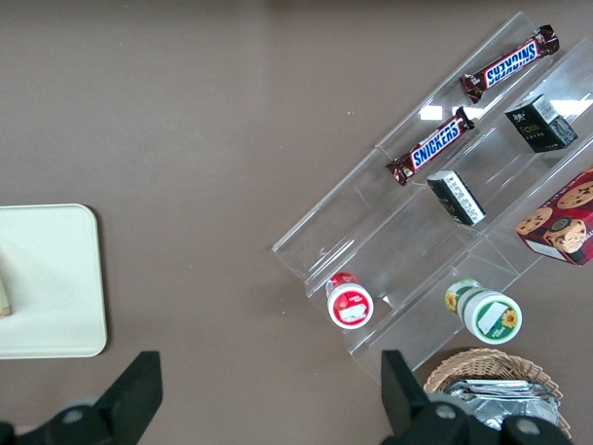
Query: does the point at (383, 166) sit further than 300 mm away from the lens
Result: Yes.
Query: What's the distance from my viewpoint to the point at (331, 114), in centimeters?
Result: 60.2 cm.
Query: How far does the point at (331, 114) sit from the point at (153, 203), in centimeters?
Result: 31.7 cm.
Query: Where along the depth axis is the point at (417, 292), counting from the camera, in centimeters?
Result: 56.6 cm.
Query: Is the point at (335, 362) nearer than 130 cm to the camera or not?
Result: Yes.
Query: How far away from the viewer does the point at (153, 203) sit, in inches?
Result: 24.5 in.
